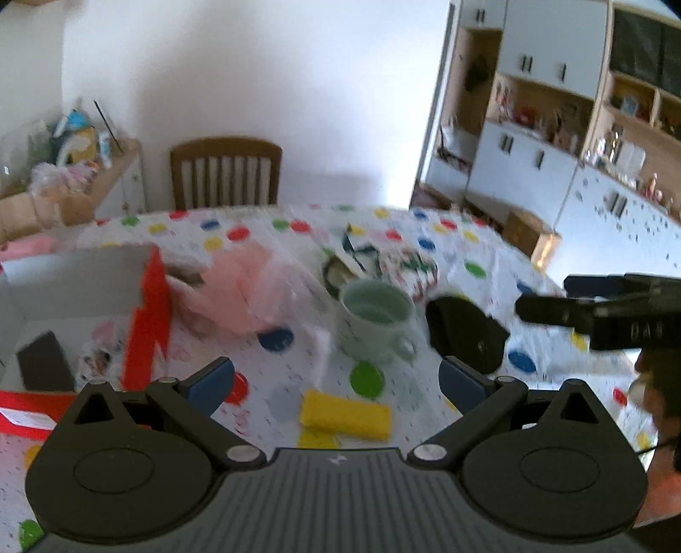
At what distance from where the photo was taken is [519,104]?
82.49 inches

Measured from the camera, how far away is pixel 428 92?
4.049 feet

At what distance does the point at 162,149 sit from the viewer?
40.46 inches

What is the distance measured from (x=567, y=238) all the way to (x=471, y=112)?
5.247 feet

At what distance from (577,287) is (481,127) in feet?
8.68

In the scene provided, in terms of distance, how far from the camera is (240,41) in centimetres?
88.3

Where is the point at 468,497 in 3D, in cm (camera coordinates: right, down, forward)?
(2.3, 3.8, 4.3)

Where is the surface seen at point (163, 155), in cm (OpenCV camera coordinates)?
(-68.1, -49.3, 104.5)

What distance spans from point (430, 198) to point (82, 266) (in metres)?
3.01

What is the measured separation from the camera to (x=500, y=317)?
470 millimetres

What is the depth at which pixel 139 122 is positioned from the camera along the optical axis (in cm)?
92.4

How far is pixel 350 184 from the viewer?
142.7cm

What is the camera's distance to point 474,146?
99.45 inches

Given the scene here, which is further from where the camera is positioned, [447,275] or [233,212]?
[233,212]

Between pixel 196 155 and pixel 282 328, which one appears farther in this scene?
pixel 196 155

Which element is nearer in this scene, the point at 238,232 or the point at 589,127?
the point at 238,232

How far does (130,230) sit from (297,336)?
0.42 m
